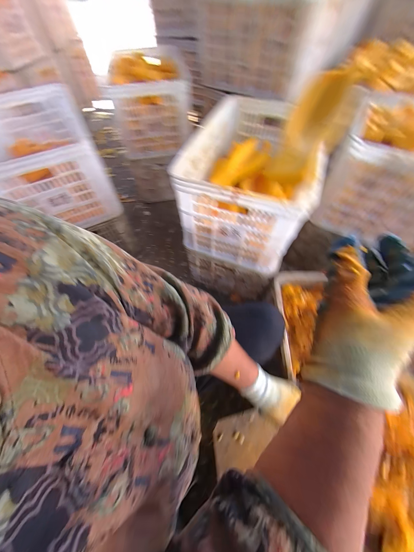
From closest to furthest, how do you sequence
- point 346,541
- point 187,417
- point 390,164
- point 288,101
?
point 346,541 → point 187,417 → point 390,164 → point 288,101

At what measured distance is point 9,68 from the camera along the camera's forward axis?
0.98 meters

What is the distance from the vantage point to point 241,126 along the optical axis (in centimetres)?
76.4

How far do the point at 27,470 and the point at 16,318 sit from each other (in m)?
0.09

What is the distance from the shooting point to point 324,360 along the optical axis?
152mm

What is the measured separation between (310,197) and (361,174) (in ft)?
0.94

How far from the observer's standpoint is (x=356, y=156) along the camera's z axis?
52.2 centimetres

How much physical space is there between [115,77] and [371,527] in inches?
64.47

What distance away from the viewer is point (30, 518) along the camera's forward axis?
0.383 feet

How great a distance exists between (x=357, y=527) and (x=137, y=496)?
15.5cm

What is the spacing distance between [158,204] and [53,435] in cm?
125.8

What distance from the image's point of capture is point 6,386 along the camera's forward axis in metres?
0.12

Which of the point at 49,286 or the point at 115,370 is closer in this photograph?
the point at 49,286

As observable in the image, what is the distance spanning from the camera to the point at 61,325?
0.15m

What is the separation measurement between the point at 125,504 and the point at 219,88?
1.31 m

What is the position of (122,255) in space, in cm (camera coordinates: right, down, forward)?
(-9.9, -2.5, 22.4)

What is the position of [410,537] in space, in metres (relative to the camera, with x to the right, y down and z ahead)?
(0.356, 0.456, 0.344)

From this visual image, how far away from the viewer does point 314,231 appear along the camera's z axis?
0.81m

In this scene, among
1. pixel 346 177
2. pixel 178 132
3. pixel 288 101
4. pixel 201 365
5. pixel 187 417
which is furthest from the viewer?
pixel 178 132

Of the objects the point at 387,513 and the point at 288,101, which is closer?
the point at 387,513

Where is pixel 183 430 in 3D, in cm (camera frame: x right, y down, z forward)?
(-2.8, 18.7, 23.5)

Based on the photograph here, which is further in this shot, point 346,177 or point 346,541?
point 346,177

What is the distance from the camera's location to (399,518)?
348mm
